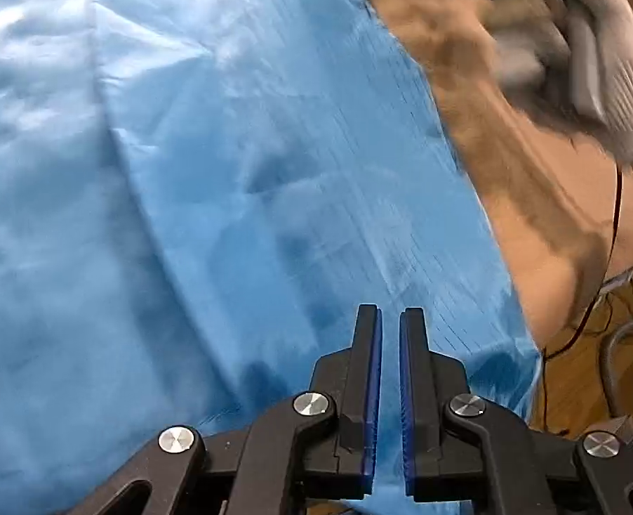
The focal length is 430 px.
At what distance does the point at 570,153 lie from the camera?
1.225 ft

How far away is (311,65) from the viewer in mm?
263

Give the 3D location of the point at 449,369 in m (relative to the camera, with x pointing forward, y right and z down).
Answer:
(0.089, 0.028, 0.025)

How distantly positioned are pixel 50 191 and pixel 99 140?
3.7 cm

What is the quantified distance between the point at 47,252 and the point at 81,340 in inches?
1.68

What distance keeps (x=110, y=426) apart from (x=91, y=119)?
0.150m

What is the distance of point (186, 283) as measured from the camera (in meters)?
0.185

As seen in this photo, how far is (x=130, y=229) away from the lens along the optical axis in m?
0.192

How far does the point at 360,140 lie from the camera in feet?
0.848

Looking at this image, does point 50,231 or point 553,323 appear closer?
point 50,231

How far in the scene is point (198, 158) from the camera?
0.705ft

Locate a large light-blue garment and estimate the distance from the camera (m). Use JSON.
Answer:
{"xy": [121, 132], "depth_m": 0.201}

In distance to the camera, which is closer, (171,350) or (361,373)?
(361,373)

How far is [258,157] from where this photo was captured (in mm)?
227

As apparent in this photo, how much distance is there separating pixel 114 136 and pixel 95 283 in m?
0.076

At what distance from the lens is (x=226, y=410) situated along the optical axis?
0.586 feet

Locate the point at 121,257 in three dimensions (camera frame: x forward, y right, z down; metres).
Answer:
(0.186, -0.090, 0.002)

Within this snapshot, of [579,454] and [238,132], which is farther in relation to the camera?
[238,132]
